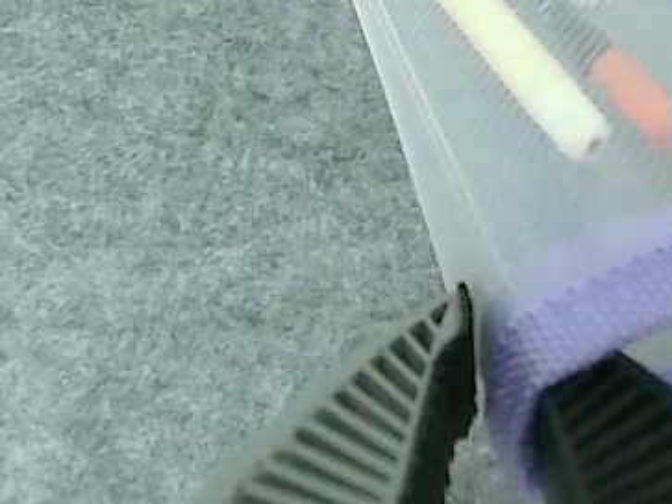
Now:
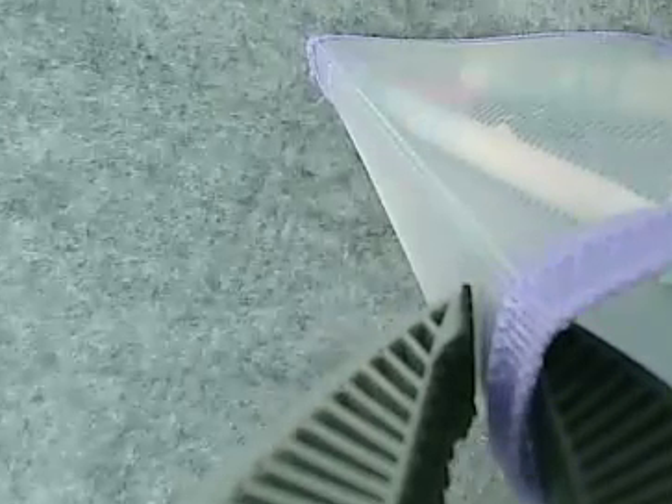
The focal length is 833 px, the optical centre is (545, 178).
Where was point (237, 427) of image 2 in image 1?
[215, 373]
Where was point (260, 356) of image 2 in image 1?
[231, 299]
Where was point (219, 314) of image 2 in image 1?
[181, 256]
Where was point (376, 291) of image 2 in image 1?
[350, 221]
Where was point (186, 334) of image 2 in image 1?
[148, 280]
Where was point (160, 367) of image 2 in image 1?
[125, 317]
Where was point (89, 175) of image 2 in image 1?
[19, 116]
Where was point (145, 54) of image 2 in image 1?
out of view
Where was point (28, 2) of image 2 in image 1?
out of view
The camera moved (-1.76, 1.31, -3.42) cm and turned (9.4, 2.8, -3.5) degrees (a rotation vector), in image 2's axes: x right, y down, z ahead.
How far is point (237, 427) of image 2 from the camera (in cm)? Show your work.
Same point in image 1: (215, 373)
Lens distortion: small
Corrected for the turn = (215, 373) rotated by (-9.4, -2.8, 3.5) degrees = (131, 506)
Disparity in x = 131 - 237 = -106 px
Pixels from centre = 131 - 545 = -414 px
Depth = (focal length * move right - pixels from centre * move ahead) / disparity = (833 * (-1.76) - (-414) * (-3.42)) / (-106) = (-1466.08 - 1415.88) / (-106) = -2881.96 / (-106) = 27.2 cm
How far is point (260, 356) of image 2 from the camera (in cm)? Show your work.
Same point in image 1: (231, 299)
Lens distortion: small
Corrected for the turn = (231, 299) rotated by (-9.4, -2.8, 3.5) degrees = (159, 425)
Disparity in x = 159 - 260 = -101 px
Pixels from centre = 159 - 545 = -386 px
Depth = (focal length * move right - pixels from centre * move ahead) / disparity = (833 * (-1.76) - (-386) * (-3.42)) / (-101) = (-1466.08 - 1320.12) / (-101) = -2786.2 / (-101) = 27.6 cm
